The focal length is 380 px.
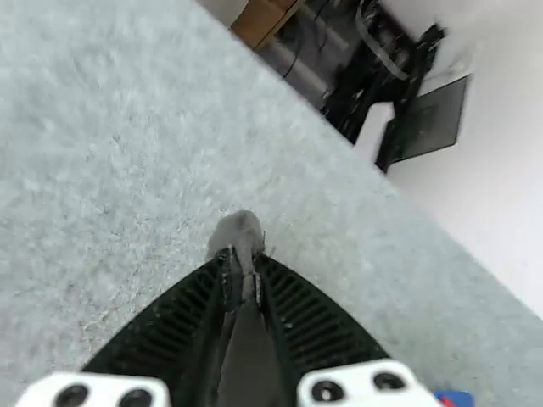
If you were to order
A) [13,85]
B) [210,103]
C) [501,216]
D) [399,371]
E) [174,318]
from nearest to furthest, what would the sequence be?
[399,371] < [174,318] < [13,85] < [210,103] < [501,216]

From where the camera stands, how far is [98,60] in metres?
0.332

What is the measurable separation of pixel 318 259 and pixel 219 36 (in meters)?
0.250

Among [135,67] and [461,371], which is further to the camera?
[461,371]

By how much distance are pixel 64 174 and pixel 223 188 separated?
0.437 ft

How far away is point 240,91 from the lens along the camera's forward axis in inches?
15.57

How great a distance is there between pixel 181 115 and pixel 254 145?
3.06 inches

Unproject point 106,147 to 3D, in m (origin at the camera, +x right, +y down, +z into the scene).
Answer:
(-0.128, -0.042, 0.319)

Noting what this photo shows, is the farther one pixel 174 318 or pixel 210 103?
pixel 210 103

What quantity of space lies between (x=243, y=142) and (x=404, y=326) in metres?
0.272

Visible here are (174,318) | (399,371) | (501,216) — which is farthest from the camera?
(501,216)

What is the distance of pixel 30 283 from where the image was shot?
274 millimetres

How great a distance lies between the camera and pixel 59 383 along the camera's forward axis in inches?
2.83

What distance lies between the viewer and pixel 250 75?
406 mm

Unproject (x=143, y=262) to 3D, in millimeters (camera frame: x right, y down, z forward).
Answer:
(-95, 52, 315)

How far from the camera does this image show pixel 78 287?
289mm

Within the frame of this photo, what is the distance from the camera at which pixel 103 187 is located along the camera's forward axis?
31.2 cm

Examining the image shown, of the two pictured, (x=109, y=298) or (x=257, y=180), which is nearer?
(x=109, y=298)

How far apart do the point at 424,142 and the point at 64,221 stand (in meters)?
0.912

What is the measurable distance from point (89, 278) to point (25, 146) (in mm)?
110

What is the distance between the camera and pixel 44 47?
0.312 metres

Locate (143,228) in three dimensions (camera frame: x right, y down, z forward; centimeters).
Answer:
(-9.7, 2.4, 32.0)

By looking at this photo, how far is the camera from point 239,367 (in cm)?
13.5
